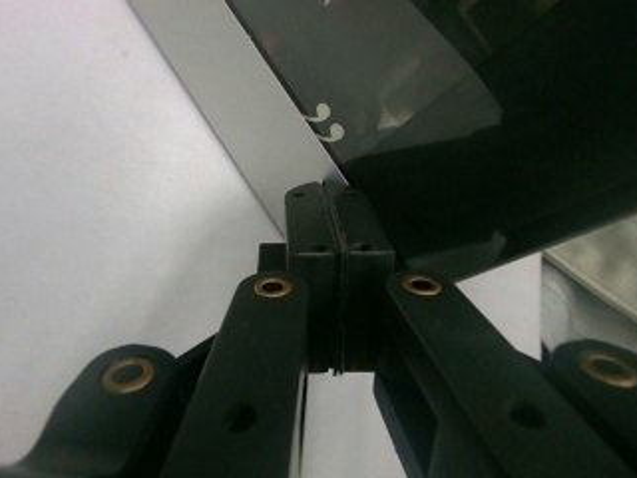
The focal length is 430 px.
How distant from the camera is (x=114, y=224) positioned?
103 mm

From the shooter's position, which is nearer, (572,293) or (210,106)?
(210,106)

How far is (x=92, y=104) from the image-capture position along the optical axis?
10.9 cm

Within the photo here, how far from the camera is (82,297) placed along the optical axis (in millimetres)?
95

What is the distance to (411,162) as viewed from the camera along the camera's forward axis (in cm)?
9.4

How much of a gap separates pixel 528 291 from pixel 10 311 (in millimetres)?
155

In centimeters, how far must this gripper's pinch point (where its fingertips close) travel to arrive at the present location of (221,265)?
2.6

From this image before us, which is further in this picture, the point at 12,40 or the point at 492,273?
the point at 492,273

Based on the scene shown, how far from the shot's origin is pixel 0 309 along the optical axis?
0.088m

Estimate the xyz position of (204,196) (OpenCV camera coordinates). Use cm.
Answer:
(-3.1, -1.1, 11.4)

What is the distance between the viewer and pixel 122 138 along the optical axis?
0.110 metres

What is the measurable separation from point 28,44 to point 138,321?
3.00 inches

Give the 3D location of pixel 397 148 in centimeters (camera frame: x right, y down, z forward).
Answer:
(1.7, -1.9, 9.4)

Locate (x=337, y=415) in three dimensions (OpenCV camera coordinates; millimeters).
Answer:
(5, 46, 112)

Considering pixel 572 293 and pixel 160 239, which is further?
pixel 572 293

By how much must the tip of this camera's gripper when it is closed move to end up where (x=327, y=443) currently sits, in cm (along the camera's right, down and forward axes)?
(0.4, 5.6, 0.2)

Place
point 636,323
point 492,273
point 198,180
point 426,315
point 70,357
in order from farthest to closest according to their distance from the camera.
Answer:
point 636,323, point 492,273, point 198,180, point 70,357, point 426,315

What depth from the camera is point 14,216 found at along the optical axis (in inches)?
3.70

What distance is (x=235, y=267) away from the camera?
0.112 metres

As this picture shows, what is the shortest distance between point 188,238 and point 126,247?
15 millimetres

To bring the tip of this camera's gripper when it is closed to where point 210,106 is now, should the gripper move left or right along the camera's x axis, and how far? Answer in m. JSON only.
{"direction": "left", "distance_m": 0.028}

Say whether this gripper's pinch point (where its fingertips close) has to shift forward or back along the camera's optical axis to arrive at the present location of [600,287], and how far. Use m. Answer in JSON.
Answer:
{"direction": "forward", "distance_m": 0.076}

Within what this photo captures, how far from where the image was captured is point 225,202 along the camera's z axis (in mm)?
117

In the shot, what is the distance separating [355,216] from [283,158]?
0.027m

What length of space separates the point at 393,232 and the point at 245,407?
0.061 meters

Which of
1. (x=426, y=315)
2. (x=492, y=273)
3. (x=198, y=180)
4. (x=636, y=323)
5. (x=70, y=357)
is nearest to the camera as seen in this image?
(x=426, y=315)

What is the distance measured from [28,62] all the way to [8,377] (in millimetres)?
76
